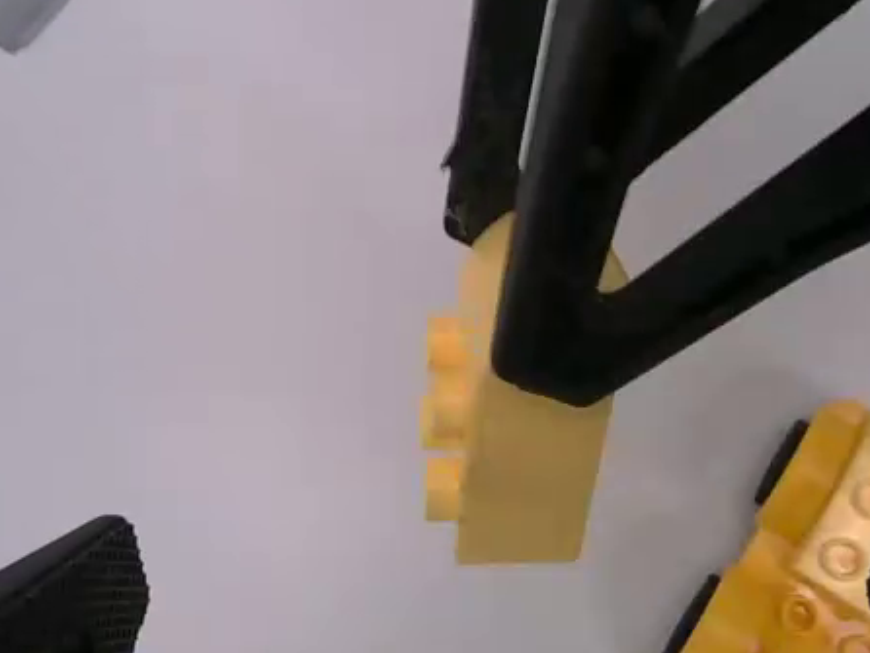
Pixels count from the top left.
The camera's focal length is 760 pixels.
> How far off is the yellow block near (x=525, y=451) from whoever took this picture? A rough figure will do. Tell me briefly.
Looking through the camera, the yellow block near (x=525, y=451) is about 0.10 meters away.
